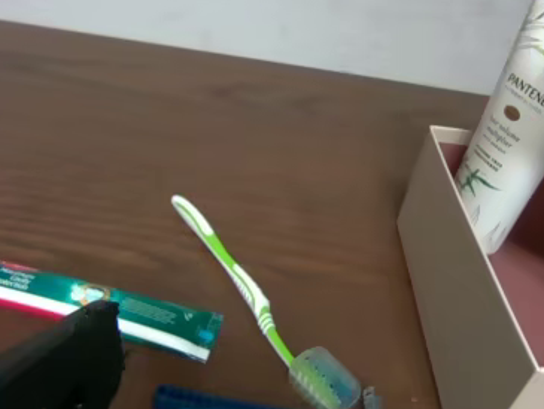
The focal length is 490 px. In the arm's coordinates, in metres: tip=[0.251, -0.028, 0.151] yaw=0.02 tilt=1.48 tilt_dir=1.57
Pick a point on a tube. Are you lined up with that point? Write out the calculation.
Tube: at (20, 287)
Where the gripper would land if it went straight down: below the picture
Error right in the picture ≈ -0.138 m
Error up in the picture ≈ 0.113 m
Picture right, in the arm's axes = (cos(yaw), sin(yaw)) = (cos(0.02), sin(0.02)) = (1.000, 0.020)
Picture up, in the arm's axes = (-sin(yaw), cos(yaw)) = (-0.020, 1.000)
Move = error right × picture right + error up × picture up = -0.138 × (1.000, 0.020) + 0.113 × (-0.020, 1.000) = (-0.140, 0.110) m
Goal = tip + move = (0.251, -0.028) + (-0.140, 0.110) = (0.111, 0.082) m
Distance to move = √((-0.140)² + 0.110²) = 0.178 m
Lined up (within 0.02 m)? 0.178 ≥ 0.02, so no
